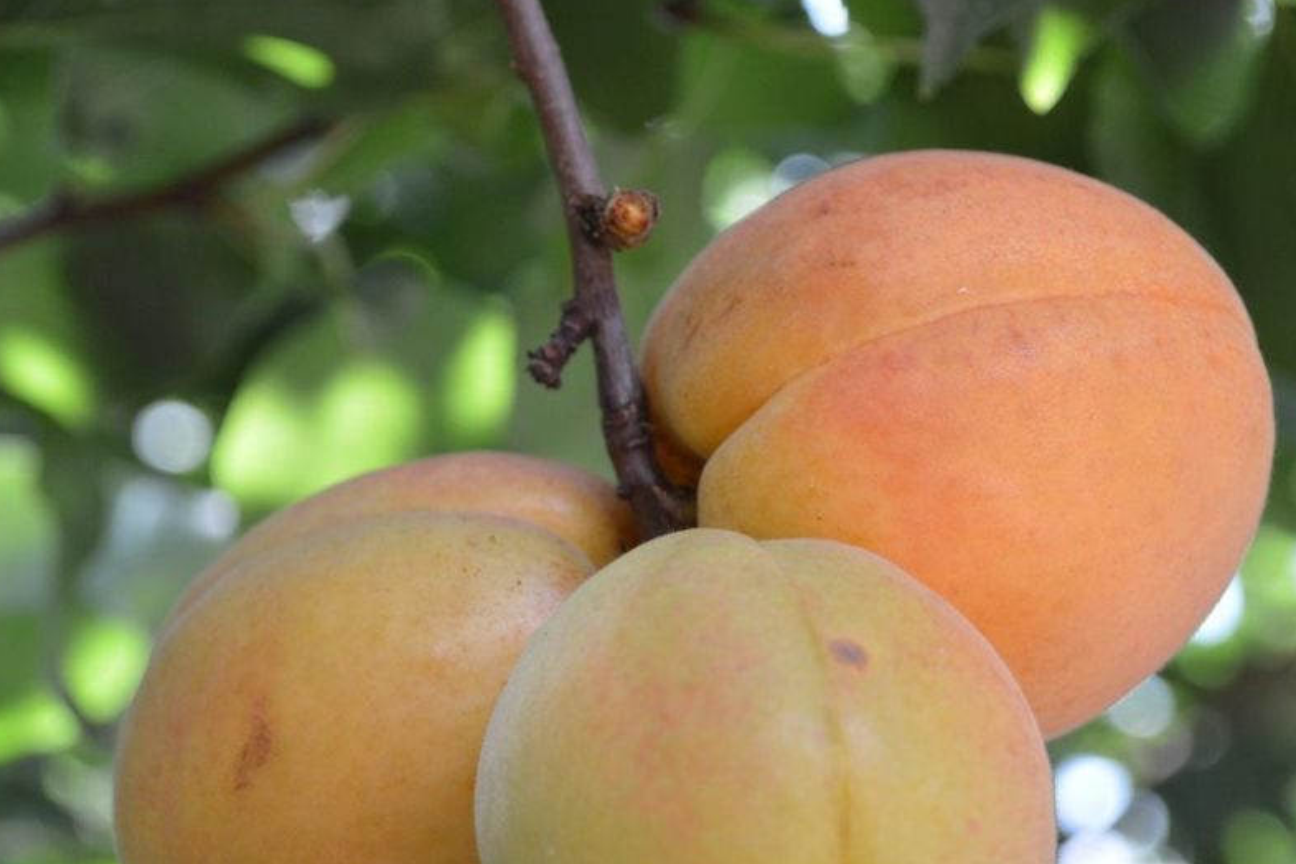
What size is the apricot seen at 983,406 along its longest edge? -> 50 millimetres
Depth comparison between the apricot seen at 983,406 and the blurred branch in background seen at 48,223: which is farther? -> the blurred branch in background
